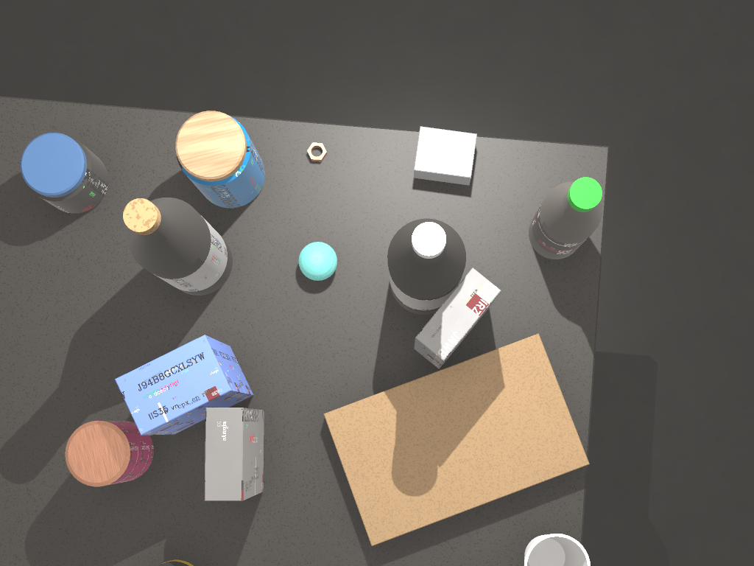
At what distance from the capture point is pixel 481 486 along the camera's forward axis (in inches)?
50.39

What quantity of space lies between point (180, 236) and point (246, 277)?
0.226m

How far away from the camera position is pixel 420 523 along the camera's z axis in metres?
1.277

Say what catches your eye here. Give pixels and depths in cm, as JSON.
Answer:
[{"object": "can", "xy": [108, 452], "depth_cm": 120.5}, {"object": "bottle", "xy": [566, 218], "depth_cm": 117.0}]

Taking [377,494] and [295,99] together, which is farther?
[295,99]

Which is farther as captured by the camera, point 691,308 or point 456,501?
point 691,308

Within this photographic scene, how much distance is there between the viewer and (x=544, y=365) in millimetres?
1293

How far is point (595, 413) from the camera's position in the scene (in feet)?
7.005

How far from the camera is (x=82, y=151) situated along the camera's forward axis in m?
1.268

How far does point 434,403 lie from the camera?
1292 mm

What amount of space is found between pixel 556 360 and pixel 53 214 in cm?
58.9

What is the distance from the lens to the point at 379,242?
4.418 feet

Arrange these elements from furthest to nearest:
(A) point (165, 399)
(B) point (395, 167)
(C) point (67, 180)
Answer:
(B) point (395, 167)
(C) point (67, 180)
(A) point (165, 399)

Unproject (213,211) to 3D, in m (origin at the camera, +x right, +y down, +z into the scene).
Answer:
(-0.185, -0.080, 1.355)

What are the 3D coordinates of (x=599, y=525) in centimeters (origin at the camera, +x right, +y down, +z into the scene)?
(39.2, 42.6, 211.2)

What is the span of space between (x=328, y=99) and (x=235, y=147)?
1.029 m

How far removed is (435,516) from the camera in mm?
1277

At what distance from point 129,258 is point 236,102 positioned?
92.0 centimetres
